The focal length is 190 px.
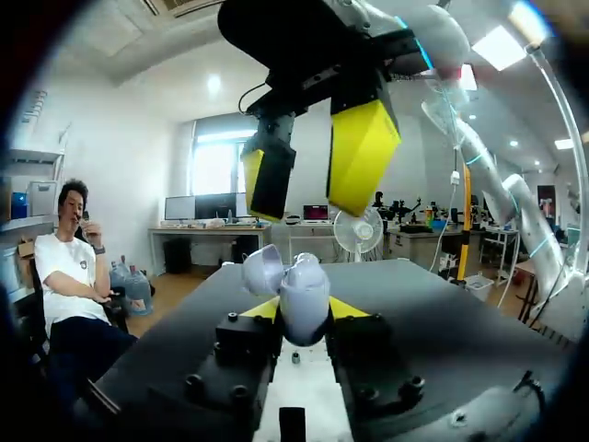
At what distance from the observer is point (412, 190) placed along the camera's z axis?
2689 millimetres

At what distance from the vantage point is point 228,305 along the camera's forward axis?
360 mm

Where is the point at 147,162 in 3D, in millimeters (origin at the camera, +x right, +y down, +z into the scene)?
(-2168, -877, 1950)

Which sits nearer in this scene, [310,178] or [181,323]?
[181,323]

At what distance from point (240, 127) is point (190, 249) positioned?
6.868 ft

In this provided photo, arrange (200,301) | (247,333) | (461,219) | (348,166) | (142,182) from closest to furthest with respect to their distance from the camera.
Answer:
(247,333), (348,166), (200,301), (142,182), (461,219)

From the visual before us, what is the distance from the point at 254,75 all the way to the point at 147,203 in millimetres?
2186

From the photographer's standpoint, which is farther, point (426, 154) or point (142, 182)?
point (426, 154)

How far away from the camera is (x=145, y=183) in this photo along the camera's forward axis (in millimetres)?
1964

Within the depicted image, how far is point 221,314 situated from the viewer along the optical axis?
0.318 meters

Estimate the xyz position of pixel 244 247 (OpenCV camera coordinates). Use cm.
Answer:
(-66.7, 24.8, 212.2)

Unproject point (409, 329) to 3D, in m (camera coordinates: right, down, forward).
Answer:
(0.177, 0.172, 0.253)

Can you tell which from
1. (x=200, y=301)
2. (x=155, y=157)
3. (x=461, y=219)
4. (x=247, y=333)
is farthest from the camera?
(x=461, y=219)

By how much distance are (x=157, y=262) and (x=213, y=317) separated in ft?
9.072

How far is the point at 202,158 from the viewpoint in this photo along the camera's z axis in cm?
279.5

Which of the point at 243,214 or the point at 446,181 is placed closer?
the point at 243,214

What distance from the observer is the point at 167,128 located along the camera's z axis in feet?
7.337

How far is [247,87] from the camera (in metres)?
1.981

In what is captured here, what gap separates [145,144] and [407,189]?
394.1 centimetres

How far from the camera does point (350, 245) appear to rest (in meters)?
1.204

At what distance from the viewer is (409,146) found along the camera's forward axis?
265.6 cm

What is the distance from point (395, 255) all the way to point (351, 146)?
1.774m

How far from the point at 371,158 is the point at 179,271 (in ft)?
10.396
